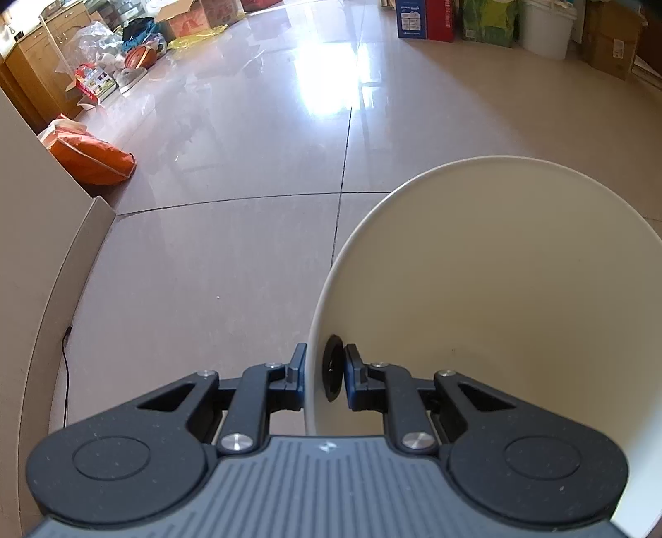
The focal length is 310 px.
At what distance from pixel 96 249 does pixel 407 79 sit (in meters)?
0.878

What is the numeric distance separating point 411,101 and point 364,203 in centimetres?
33.8

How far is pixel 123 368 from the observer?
0.421 metres

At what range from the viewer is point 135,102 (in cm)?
102.8

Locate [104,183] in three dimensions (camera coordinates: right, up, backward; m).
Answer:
(-0.596, 0.249, -0.631)

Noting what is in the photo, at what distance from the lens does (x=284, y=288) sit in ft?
1.427

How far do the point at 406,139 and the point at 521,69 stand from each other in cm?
60.0

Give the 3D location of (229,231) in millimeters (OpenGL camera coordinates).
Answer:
(-170, 77, -508)

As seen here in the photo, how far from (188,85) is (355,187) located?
93.0cm

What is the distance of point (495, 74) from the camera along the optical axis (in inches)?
25.03

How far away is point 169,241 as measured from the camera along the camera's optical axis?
1.745 ft

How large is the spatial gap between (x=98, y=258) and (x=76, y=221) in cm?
10.5

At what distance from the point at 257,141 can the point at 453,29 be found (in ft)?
3.014

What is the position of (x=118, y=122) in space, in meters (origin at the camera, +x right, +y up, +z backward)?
(-0.888, 0.652, -0.953)

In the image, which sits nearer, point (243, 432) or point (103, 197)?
point (243, 432)

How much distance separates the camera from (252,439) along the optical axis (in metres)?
0.060

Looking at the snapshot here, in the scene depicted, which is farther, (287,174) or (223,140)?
(223,140)

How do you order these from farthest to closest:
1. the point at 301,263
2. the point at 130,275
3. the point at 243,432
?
1. the point at 130,275
2. the point at 301,263
3. the point at 243,432

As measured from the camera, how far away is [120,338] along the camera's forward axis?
1.479 feet

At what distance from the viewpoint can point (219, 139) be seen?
2.174ft

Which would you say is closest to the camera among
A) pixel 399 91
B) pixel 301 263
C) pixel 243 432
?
pixel 243 432

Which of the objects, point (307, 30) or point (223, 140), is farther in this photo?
point (307, 30)

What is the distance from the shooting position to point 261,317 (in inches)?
16.54
